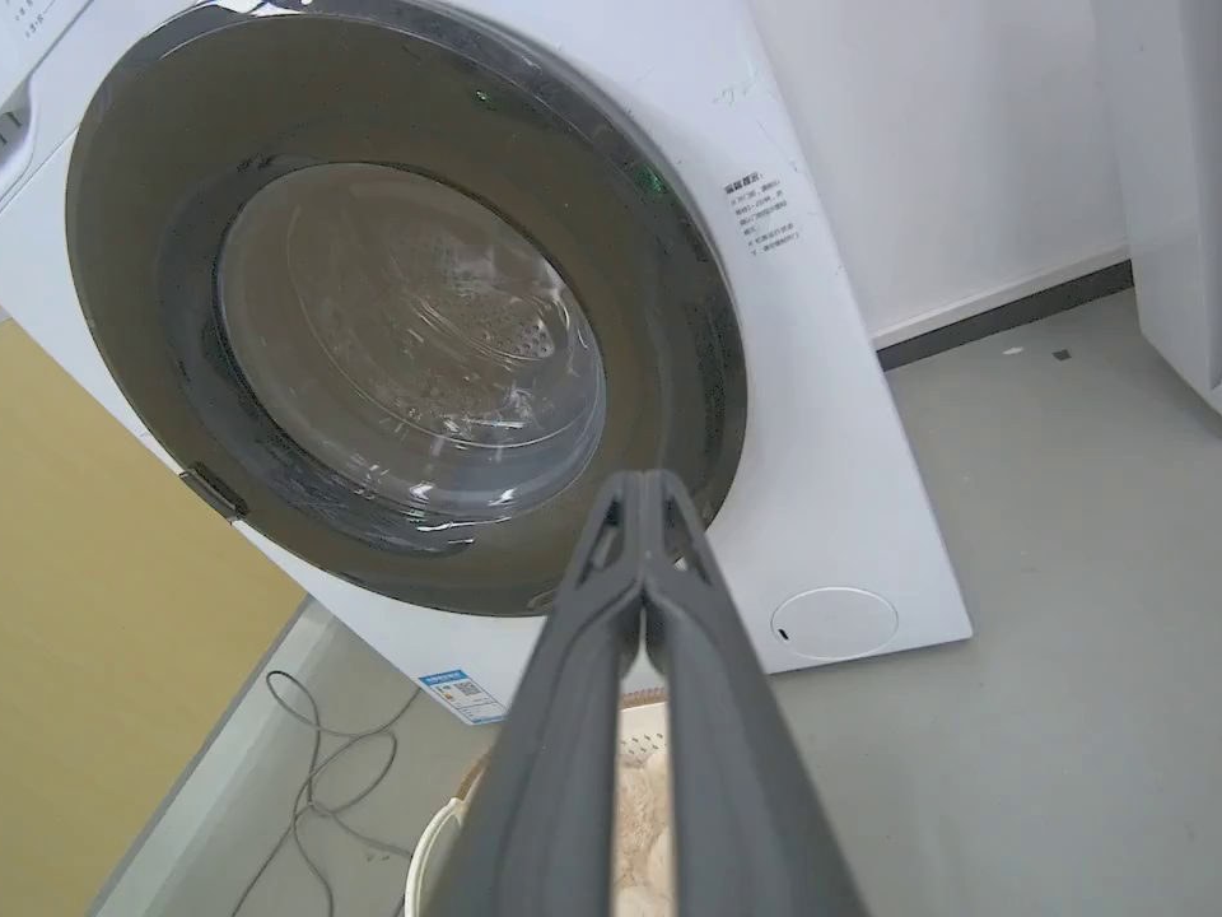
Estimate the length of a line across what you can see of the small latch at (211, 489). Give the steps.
Physical span ≈ 5.8 cm
Edge pixels: (189, 469), (241, 517)
Apparent span = √((241 - 189)² + (517 - 469)²) = 71 px
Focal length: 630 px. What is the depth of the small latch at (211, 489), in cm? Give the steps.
Depth = focal length · physical span / apparent span = 630 · 5.8 / 71 = 51.5 cm
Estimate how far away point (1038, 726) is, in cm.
51.9
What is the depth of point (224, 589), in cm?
112.1
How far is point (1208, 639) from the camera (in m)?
0.501
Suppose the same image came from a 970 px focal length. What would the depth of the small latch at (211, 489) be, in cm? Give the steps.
Depth = focal length · physical span / apparent span = 970 · 5.8 / 71 = 79.2 cm
